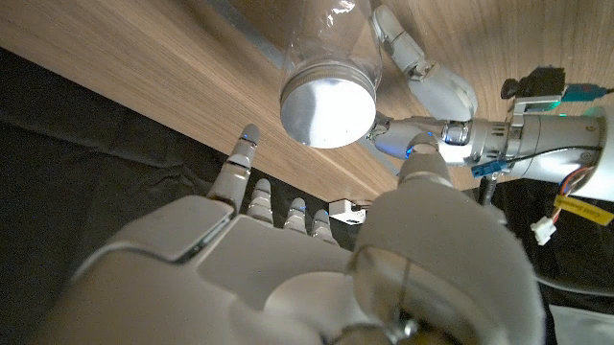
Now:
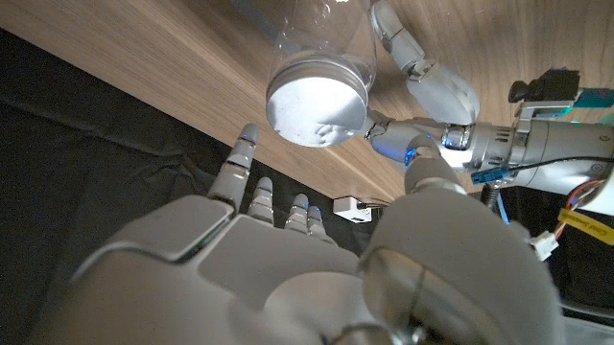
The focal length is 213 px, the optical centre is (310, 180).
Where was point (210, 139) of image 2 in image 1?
[209, 149]
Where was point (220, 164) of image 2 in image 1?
[219, 170]
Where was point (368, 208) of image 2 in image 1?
[363, 210]
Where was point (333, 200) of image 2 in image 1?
[328, 204]
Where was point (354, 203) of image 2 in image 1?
[349, 206]
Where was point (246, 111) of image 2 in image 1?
[244, 122]
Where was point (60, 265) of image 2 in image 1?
[70, 277]
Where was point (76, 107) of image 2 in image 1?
[81, 124]
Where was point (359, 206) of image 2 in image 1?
[353, 208]
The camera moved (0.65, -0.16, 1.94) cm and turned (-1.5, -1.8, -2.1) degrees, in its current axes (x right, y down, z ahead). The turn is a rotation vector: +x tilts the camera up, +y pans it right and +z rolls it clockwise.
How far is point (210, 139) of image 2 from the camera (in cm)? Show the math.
In image 1: (209, 149)
Lens distortion: small
Corrected for the turn = (209, 149) rotated by (1.5, 1.8, 2.1) degrees = (218, 140)
Shift in x = 218 - 210 = 8 px, too small to triangulate
Estimated depth ≈ 41.2 cm
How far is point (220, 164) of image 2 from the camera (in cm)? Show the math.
In image 1: (219, 170)
Lens distortion: small
Corrected for the turn = (219, 170) rotated by (1.5, 1.8, 2.1) degrees = (227, 161)
Shift in x = 227 - 220 = 7 px, too small to triangulate
Estimated depth ≈ 41.6 cm
